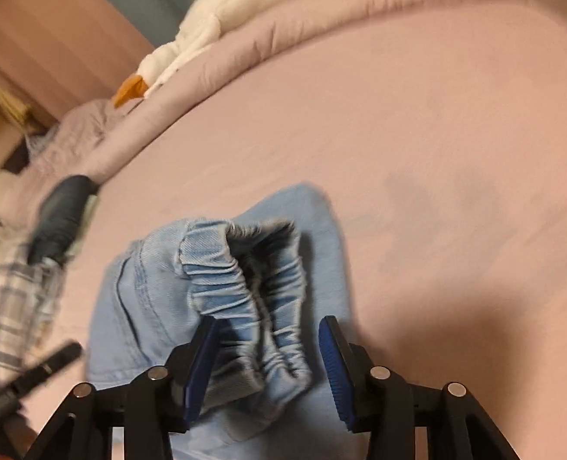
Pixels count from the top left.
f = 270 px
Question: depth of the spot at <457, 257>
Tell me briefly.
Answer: It's about 120 millimetres away.

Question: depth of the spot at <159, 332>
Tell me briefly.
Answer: It's about 122 millimetres away.

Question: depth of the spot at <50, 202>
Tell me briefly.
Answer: It's about 485 millimetres away.

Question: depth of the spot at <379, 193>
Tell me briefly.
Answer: It's about 168 millimetres away.

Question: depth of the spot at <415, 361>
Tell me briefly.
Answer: It's about 105 millimetres away.

